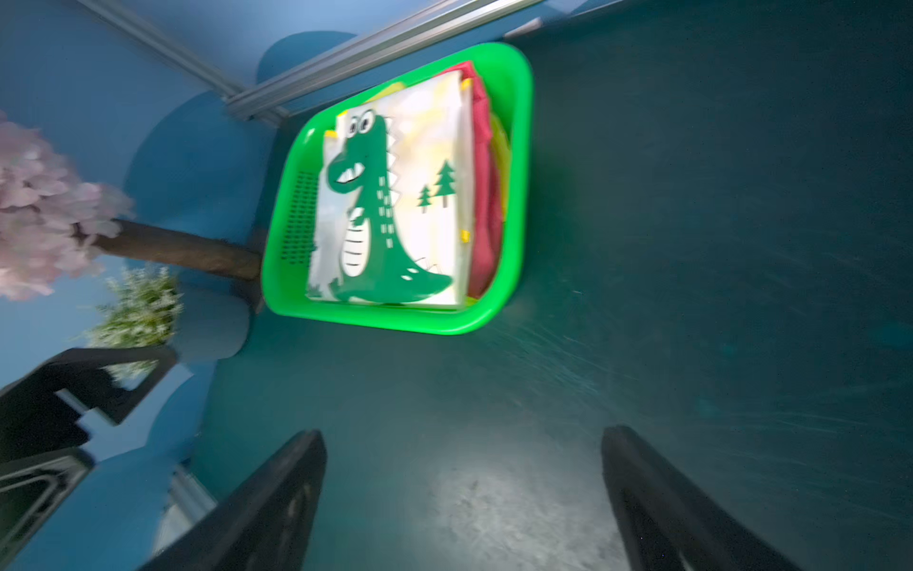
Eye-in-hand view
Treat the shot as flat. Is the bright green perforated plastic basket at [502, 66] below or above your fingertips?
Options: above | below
above
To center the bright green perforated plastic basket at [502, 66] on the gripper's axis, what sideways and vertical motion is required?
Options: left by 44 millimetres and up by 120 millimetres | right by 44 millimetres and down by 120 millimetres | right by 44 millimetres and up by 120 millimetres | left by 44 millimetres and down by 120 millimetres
right by 44 millimetres and up by 120 millimetres
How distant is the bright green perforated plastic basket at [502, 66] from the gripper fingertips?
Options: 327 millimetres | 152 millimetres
327 millimetres
